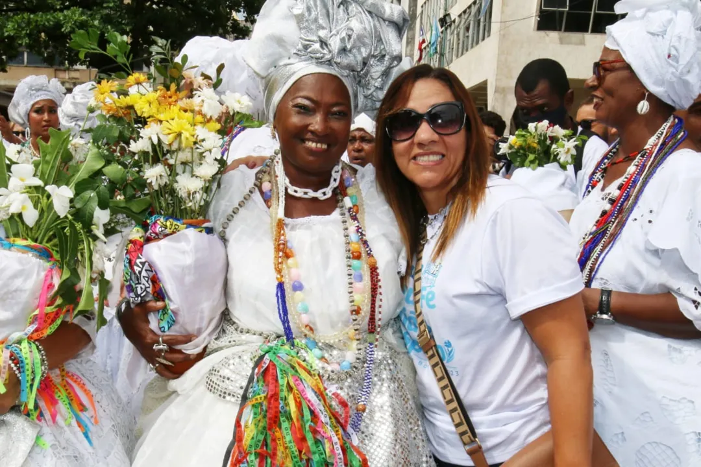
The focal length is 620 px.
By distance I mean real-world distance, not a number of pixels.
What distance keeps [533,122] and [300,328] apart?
9.23 ft

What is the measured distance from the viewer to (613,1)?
52.9ft

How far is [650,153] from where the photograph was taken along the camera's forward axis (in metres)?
2.43

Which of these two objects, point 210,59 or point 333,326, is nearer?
point 333,326

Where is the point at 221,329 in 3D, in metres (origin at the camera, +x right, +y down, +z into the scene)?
(-0.48, 0.36, 2.31)

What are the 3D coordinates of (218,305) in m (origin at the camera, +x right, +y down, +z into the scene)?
(-0.48, 0.26, 2.23)

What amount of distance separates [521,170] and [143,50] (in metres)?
11.4

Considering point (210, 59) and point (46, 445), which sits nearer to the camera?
point (46, 445)

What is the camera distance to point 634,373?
224 centimetres

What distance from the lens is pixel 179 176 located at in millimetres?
2152

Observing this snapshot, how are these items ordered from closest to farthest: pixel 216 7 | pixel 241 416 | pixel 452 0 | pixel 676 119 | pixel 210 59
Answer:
pixel 241 416 < pixel 676 119 < pixel 210 59 < pixel 216 7 < pixel 452 0

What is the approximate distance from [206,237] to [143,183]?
312 mm

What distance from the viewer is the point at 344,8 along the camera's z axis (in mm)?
2359

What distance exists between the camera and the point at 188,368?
2254 millimetres

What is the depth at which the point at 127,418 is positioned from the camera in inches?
97.0

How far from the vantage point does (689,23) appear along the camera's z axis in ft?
7.76

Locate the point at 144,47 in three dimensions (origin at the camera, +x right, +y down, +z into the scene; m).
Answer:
(-4.40, -3.98, 13.22)

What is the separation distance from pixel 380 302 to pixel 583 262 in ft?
2.72

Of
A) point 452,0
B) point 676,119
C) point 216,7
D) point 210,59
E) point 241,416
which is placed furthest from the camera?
point 452,0

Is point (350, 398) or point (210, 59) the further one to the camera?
point (210, 59)

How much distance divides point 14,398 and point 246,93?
2.20 meters

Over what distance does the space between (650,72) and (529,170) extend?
150 centimetres

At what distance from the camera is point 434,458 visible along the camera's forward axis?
2.24m
